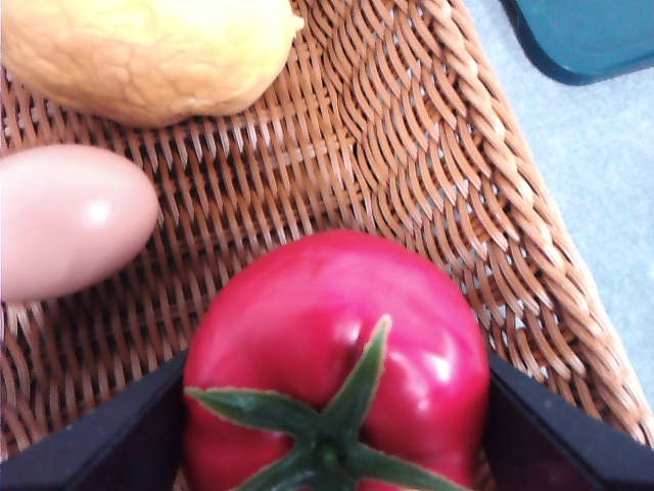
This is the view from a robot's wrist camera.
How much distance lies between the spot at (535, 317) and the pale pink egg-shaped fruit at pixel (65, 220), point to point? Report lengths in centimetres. 13.6
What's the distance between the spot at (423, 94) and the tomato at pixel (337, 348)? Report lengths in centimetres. 10.2
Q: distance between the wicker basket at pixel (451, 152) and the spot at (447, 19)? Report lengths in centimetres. 4.0
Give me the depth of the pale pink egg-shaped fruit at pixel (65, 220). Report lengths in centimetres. 13.1
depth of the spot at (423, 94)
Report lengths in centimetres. 15.5
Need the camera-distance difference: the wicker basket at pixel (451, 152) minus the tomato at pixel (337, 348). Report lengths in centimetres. 6.1
